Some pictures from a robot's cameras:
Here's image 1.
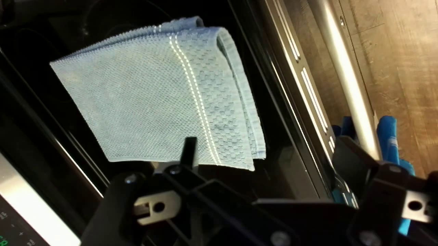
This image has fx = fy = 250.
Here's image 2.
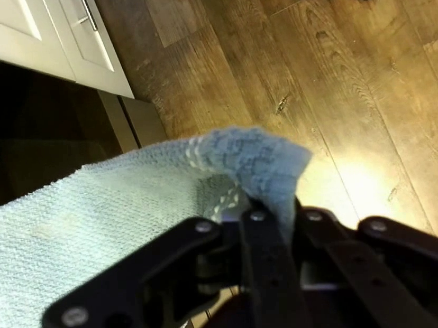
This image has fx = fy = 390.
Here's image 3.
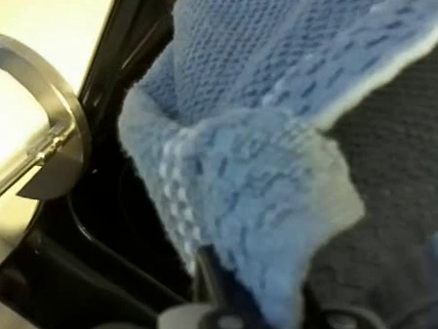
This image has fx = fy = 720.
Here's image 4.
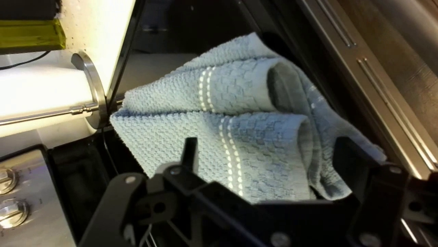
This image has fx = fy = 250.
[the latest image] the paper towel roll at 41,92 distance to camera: 45.8 centimeters
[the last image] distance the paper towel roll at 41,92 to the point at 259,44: 45.5 centimeters
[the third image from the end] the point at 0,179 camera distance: 45.3 centimeters
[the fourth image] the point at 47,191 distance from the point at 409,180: 59.2 centimeters
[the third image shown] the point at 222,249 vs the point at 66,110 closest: the point at 222,249
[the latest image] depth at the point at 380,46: 23.0 centimeters
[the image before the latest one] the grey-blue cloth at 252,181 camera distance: 14.8 centimeters
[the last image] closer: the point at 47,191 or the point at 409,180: the point at 409,180
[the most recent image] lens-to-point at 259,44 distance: 17.3 centimeters
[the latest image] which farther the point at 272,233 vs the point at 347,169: the point at 347,169
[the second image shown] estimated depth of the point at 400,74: 103.9 centimeters
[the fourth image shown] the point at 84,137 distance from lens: 63.8 centimeters
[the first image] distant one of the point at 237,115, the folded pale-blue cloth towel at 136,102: the folded pale-blue cloth towel at 136,102
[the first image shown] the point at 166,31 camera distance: 30.3 centimeters
